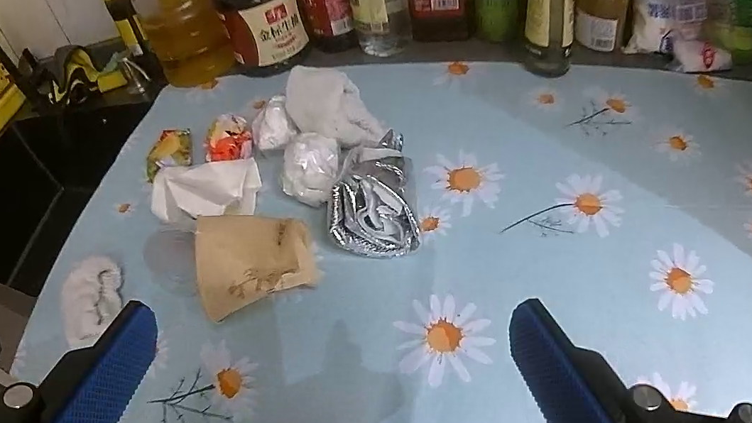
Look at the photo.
> Need depth of the foil wrapper near (371, 213) from the camera.
29 centimetres
> What is the real-world size of the foil wrapper near (371, 213) at its longest?
8 centimetres
> The foil wrapper near (371, 213): how wide?
5 centimetres
